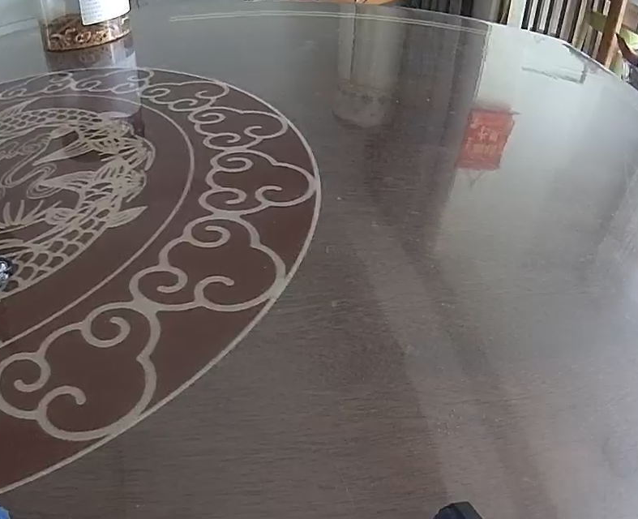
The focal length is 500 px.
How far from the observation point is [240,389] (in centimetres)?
14.8

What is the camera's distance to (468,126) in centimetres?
32.3

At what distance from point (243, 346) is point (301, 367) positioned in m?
0.021

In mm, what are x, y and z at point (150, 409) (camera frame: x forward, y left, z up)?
(139, 50, -44)

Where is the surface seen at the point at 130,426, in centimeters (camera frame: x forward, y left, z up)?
(13.3, 5.4, -4.8)

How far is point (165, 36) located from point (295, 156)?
0.257m

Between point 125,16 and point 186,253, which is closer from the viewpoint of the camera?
point 186,253

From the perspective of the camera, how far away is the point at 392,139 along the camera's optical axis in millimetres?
290

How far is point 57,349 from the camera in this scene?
151 millimetres

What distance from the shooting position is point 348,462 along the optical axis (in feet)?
0.439

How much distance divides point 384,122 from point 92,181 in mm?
176

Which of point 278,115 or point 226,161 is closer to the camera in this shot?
point 226,161

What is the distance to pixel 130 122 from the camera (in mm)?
281

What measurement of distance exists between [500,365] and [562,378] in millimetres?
27

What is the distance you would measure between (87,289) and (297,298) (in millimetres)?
78

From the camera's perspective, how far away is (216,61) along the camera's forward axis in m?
0.368

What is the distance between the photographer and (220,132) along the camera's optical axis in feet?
0.901

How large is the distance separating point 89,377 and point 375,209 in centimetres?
14.4

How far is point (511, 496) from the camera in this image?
0.131 meters

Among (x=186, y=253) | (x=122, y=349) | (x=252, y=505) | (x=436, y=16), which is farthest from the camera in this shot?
(x=436, y=16)

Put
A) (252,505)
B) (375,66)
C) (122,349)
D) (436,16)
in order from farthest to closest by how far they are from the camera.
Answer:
1. (436,16)
2. (375,66)
3. (122,349)
4. (252,505)

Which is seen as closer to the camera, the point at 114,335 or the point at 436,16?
the point at 114,335

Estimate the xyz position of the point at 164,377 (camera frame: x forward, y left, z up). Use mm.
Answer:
(148, 48, -36)
